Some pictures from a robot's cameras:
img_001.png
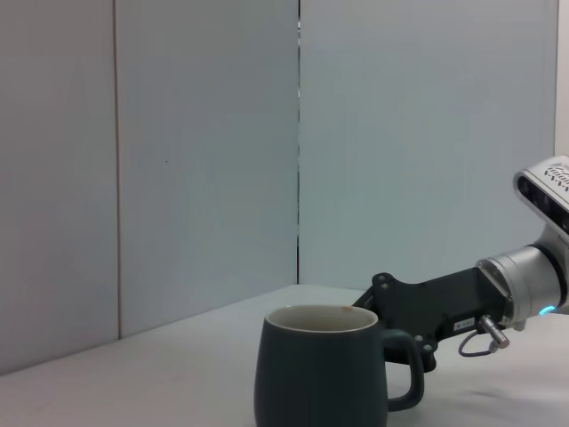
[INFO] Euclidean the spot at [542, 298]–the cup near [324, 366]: 7.9 in.
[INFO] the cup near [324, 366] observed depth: 13.3 in.
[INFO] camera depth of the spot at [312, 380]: 13.3 in.
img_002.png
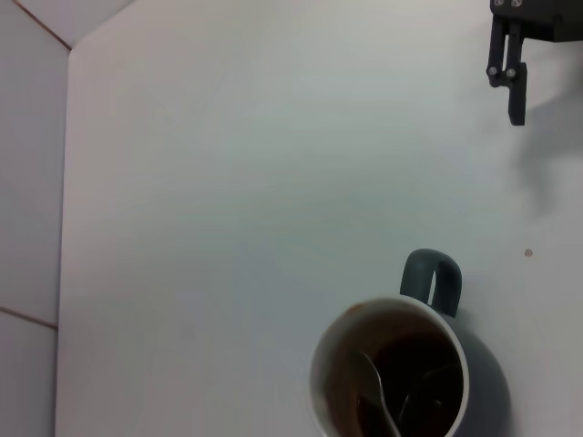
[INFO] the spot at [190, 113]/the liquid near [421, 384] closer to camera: The liquid near [421, 384].
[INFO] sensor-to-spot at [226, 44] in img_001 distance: 29.7 in.
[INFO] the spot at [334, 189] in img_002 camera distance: 16.5 in.
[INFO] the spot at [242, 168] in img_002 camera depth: 18.7 in.
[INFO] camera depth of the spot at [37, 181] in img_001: 21.1 in.
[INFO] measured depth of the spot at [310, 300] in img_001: 32.1 in.
